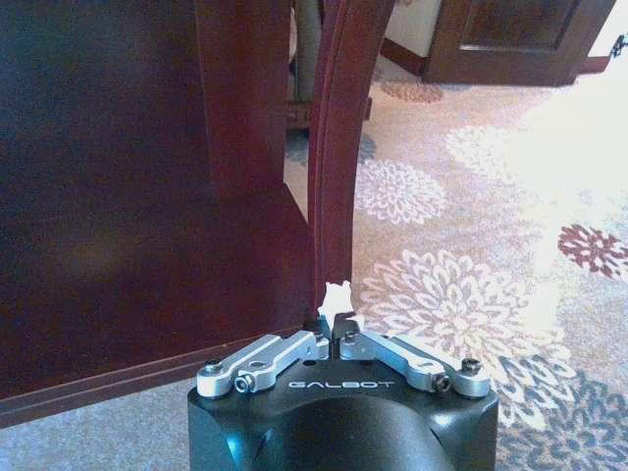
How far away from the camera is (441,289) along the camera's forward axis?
876 millimetres

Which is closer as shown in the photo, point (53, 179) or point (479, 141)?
point (53, 179)

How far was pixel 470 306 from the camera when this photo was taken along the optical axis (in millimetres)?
846

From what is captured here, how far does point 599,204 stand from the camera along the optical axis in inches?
46.85

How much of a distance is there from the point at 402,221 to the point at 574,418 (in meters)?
0.569

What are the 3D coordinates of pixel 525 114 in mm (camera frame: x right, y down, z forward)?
(953, -546, 1677)

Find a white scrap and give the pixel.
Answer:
(337, 297)

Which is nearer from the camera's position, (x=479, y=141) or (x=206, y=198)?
(x=206, y=198)

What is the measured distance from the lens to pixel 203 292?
2.371 ft

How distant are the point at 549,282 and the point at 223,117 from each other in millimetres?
855

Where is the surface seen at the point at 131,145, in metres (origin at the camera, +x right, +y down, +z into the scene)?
(-0.366, -0.191, 0.786)

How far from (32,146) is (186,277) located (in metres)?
0.378

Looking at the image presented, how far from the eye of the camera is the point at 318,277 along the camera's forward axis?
0.649 m

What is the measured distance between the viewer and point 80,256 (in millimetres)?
758

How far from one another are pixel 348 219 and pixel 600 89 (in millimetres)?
2174

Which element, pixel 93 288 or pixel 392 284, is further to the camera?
pixel 392 284

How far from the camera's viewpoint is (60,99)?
2.265 feet

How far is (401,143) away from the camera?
1387mm
